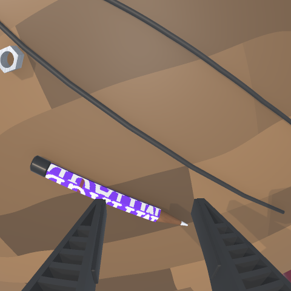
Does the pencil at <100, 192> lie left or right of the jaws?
Going by the photo, left.
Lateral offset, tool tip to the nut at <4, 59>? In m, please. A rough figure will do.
Roughly 0.08 m left.
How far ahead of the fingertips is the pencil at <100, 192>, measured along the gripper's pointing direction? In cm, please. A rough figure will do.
Approx. 3 cm.
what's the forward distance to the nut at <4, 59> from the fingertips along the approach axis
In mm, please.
That'd be 35 mm.
